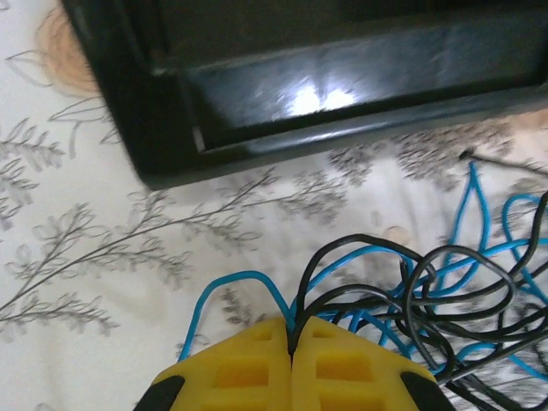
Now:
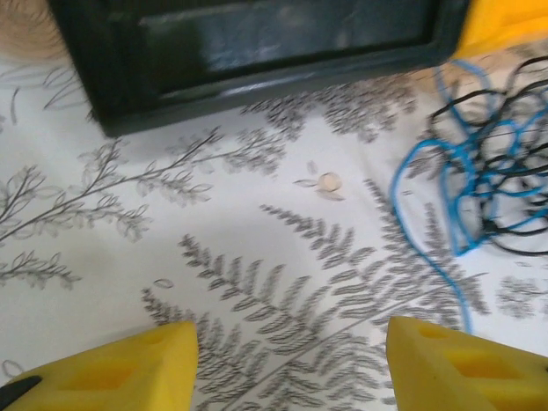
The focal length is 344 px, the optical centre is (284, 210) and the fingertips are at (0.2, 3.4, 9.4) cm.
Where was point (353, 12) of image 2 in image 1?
[442, 51]
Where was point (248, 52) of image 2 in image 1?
[312, 99]
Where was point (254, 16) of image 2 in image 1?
[320, 60]
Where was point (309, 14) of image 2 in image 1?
[386, 56]
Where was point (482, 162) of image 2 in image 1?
out of view
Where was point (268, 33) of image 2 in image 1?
[336, 79]
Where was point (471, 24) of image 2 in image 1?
out of view
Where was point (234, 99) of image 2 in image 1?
[293, 150]
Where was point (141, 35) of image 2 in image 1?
[187, 88]
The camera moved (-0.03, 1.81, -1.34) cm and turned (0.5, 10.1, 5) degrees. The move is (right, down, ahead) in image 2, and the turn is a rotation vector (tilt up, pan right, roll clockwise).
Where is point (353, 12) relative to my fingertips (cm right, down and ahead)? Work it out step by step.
In image 1: (442, 51)
Lens distortion: small
With the camera's turn undone = (442, 51) rotated by (-0.5, -10.1, -5) degrees = (360, 54)
Shift in y = 54 - 12 = 42 px
Pixels from centre = 54 - 210 = -156 px
Depth = (focal length * move down - pixels from centre * move ahead) / shift = (344 * 1.81 - (-156) * (-1.34)) / 42 = (622.64 - 209.04) / 42 = 413.6 / 42 = 9.8 cm
Right of the camera = (x - centre x) * depth / focal length = (353 - 284) * 9.8 / 344 = 2.0 cm
Down from the camera = (y - centre y) * depth / focal length = (12 - 210) * 9.8 / 344 = -5.6 cm
Offset = (right, down, depth) - fingertips = (2.0, -5.6, 9.8) - (0.2, 3.4, 9.4) = (1.8, -9.0, 0.4) cm
Would closing now pinch that exact spot? no
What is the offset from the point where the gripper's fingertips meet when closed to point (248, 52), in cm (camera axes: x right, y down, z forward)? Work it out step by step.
In image 1: (312, 99)
Lens distortion: small
With the camera's turn undone = (312, 99) rotated by (-0.5, -10.1, -5) degrees = (242, 103)
Shift in y = 103 - 52 = 51 px
Pixels from centre = 103 - 210 = -107 px
Depth = (focal length * move down - pixels from centre * move ahead) / shift = (344 * 1.81 - (-107) * (-1.34)) / 51 = (622.64 - 143.38) / 51 = 479.26 / 51 = 9.4 cm
Right of the camera = (x - centre x) * depth / focal length = (248 - 284) * 9.4 / 344 = -1.0 cm
Down from the camera = (y - centre y) * depth / focal length = (52 - 210) * 9.4 / 344 = -4.3 cm
Offset = (right, down, depth) - fingertips = (-1.0, -4.3, 9.4) - (0.2, 3.4, 9.4) = (-1.2, -7.7, 0.0) cm
Would closing now pinch that exact spot? no
